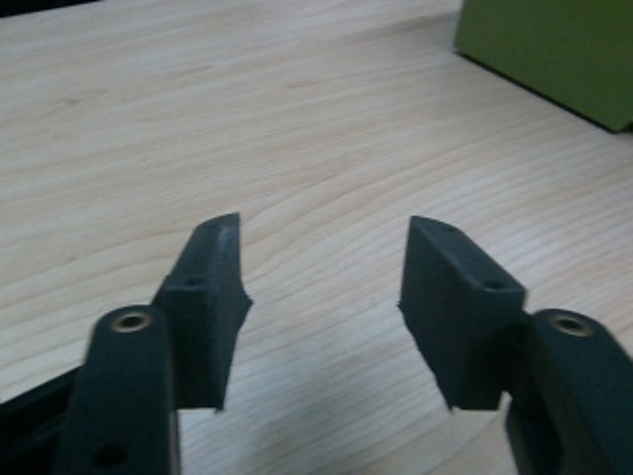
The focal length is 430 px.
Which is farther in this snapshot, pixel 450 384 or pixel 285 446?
pixel 285 446

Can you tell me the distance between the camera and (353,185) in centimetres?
20.0

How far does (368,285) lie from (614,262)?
0.093 metres

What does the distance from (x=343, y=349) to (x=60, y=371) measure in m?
0.093

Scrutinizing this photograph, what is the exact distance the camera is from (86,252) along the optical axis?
0.169 meters

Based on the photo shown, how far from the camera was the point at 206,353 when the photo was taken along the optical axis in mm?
75

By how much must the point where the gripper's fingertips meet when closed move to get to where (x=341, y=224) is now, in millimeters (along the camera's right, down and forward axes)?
(8, -12, 69)

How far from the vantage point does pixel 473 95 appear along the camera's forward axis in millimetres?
255

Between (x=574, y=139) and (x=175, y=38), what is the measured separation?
277 mm

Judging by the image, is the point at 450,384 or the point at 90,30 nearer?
the point at 450,384

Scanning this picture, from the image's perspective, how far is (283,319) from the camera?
0.491 ft

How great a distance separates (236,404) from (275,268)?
5.4 cm

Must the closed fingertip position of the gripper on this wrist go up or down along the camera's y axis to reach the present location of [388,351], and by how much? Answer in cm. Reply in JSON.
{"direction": "down", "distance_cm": 3.1}

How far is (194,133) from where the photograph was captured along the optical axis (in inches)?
9.04

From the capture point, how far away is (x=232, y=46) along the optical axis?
0.309 metres

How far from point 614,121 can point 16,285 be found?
281 millimetres

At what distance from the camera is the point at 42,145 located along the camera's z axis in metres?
0.222

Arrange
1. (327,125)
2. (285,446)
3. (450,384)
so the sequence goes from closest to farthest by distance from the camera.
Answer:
1. (450,384)
2. (285,446)
3. (327,125)

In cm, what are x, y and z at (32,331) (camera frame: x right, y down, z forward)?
(-10.1, 3.3, 14.3)

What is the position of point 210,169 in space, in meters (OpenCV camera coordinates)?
(-0.052, -0.034, 0.207)

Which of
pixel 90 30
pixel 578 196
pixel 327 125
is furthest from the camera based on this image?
pixel 90 30

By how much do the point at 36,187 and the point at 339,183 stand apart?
147 millimetres

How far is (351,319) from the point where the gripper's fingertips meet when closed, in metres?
0.044

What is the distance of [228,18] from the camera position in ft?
1.140

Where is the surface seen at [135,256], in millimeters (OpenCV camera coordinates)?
(-74, 8, 168)

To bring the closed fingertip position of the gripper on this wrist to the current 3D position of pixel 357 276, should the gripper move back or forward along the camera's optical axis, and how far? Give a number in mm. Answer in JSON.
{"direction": "forward", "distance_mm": 50}

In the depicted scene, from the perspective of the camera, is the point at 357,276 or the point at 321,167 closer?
the point at 357,276
